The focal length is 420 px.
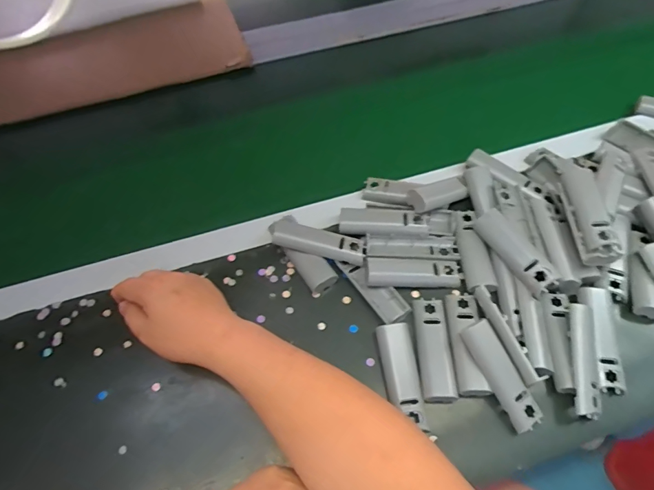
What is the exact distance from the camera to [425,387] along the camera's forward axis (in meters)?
0.400

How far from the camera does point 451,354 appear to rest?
0.416 meters

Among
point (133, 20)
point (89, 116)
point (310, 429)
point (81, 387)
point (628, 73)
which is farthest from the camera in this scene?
point (628, 73)

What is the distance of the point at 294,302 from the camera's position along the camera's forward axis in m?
0.464

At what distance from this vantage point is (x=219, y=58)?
2.961 feet

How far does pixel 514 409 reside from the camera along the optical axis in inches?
15.33

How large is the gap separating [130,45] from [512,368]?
2.560 ft

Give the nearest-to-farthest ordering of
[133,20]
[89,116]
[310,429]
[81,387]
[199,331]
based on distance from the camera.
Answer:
[310,429], [199,331], [81,387], [89,116], [133,20]

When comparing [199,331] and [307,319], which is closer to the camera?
[199,331]

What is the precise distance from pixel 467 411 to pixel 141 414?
31.8 cm

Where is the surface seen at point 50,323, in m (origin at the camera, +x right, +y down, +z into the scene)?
(-0.298, 0.085, 0.451)

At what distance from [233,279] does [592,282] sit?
1.310ft

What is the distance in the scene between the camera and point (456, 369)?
0.409 metres

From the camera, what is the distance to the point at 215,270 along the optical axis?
19.10 inches

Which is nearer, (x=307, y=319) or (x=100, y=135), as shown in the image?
(x=307, y=319)

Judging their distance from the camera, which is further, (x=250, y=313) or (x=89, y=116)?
(x=89, y=116)

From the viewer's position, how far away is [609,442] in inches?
43.70

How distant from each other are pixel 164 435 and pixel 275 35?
2.055 ft

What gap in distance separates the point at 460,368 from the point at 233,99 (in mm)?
549

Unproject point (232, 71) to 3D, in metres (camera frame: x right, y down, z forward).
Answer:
(-0.152, -0.280, 0.675)

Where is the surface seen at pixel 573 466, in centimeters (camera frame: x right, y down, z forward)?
(66.1, 59.4, 112.1)

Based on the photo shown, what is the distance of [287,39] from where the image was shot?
719 millimetres

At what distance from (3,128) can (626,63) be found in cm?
128.6
